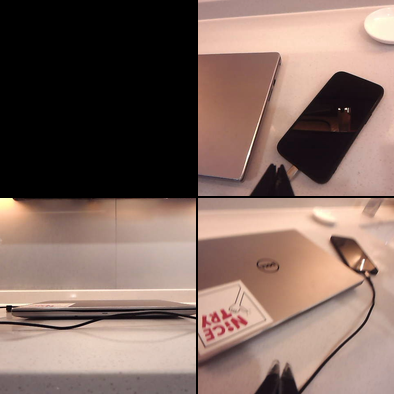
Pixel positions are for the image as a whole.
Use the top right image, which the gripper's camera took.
How far is point <372, 123> to the laptop seen at <210, 113>? approx 23.8cm
Find the real distance, not the image one, between point <273, 13> and the phone seen at <332, 124>. Estimated: 34.2cm.
How far from the camera would you say the laptop seen at <210, 113> is? Roughly 30.9cm.
Determine whether point <361, 21> or point <372, 123> is closer to the camera. Point <372, 123> sits closer.
